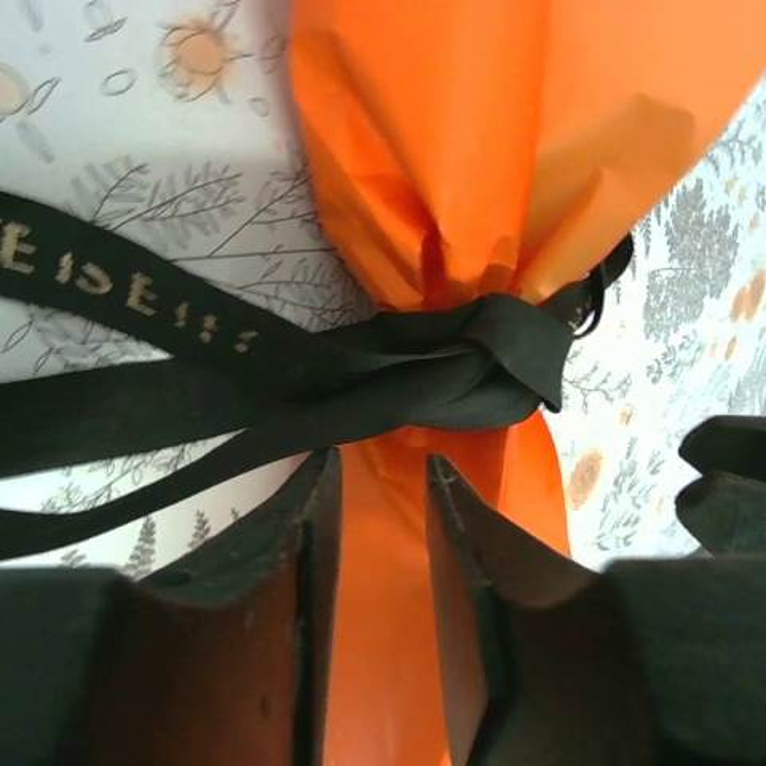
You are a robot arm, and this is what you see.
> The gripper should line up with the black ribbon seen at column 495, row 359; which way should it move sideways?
right
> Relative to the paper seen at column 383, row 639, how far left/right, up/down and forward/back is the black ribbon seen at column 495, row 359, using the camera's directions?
right: 0.029 meters, up: 0.077 meters, back: 0.007 meters
